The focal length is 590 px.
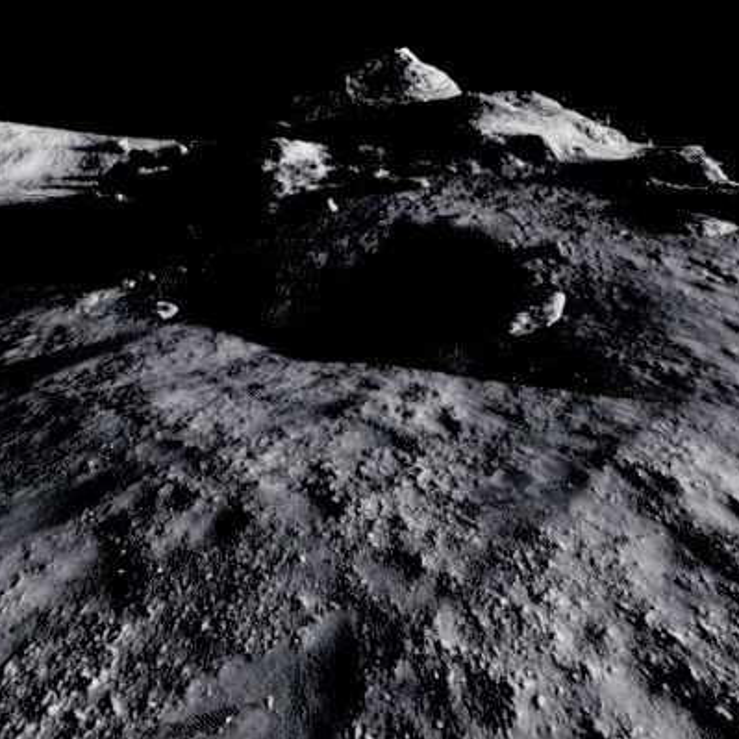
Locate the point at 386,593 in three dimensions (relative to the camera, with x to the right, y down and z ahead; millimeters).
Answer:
(160, 2042, 5214)

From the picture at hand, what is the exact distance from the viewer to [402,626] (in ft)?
15.9

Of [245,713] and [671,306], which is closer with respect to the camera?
[245,713]

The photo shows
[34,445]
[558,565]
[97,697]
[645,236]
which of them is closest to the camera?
[97,697]

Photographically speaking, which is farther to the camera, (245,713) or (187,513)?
(187,513)

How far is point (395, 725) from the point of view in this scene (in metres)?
4.04

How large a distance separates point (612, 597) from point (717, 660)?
3.07 ft

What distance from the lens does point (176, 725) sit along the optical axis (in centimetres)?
415

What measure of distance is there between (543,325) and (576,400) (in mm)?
4385

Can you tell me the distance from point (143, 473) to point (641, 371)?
28.3ft

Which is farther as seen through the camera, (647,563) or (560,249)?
(560,249)

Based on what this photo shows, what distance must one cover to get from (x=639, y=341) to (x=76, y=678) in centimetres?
1173

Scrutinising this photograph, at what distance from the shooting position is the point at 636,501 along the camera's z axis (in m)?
6.66

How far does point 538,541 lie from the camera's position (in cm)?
586

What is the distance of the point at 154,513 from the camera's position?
6.55m

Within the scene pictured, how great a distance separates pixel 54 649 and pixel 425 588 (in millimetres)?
3143

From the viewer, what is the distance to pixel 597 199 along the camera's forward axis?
2653cm

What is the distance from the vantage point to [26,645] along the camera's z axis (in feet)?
16.0

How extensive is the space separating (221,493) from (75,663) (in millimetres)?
2468

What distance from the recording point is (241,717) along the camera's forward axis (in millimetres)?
4164

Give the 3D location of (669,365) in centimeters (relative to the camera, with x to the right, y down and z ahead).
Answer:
(572, -4, 1106)

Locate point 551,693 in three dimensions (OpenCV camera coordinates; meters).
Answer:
(1.38, 2.46, 4.25)

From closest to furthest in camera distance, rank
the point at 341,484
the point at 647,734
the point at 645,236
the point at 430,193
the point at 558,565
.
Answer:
the point at 647,734 < the point at 558,565 < the point at 341,484 < the point at 645,236 < the point at 430,193
